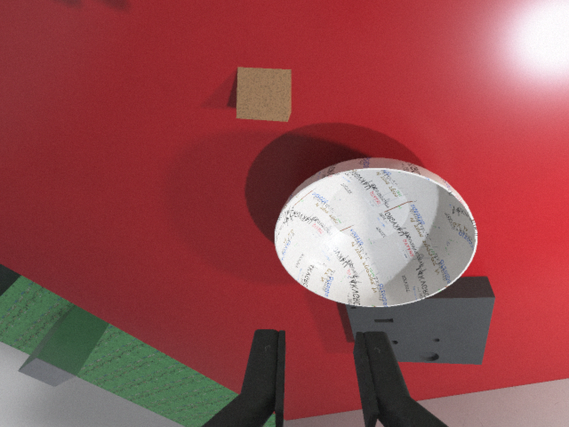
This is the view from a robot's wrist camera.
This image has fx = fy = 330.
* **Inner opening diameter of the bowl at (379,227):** 9.2 in
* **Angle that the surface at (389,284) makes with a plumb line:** 29°
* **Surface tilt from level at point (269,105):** 26°
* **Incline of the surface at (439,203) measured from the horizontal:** 39°
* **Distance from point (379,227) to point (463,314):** 8.0 in
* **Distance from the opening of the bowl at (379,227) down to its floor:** 2.9 in
